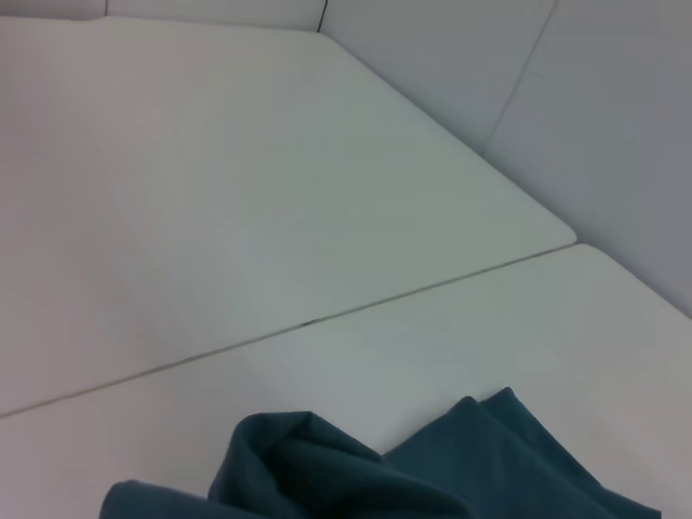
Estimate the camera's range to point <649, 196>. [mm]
approx. 793mm

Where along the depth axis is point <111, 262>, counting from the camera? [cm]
approx. 52.8cm

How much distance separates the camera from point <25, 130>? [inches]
approx. 24.9in

